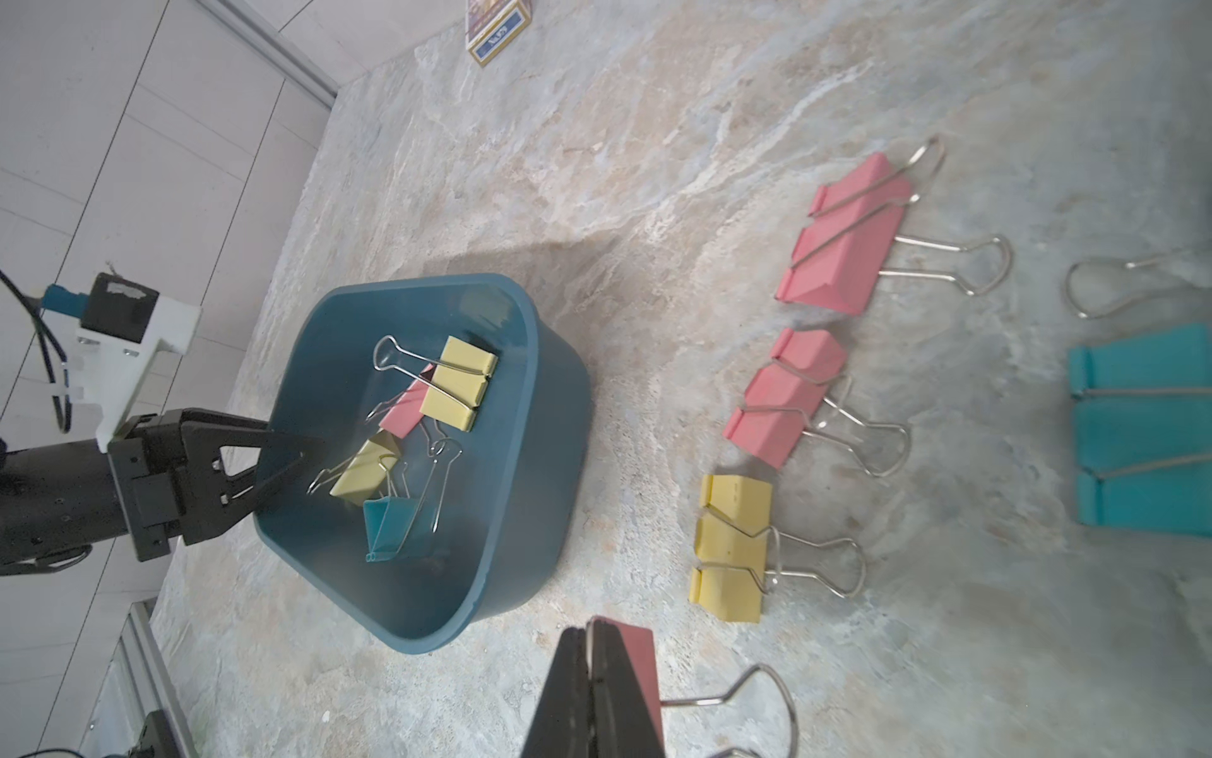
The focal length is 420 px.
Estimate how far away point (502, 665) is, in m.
0.23
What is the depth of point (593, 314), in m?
0.25
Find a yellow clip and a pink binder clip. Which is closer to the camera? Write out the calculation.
Yellow clip: pixel (363, 475), depth ≈ 30.8 cm
Pink binder clip: pixel (789, 388), depth ≈ 16.1 cm
Comparison: 16.1 < 30.8
Closer: pink binder clip
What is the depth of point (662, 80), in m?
0.26
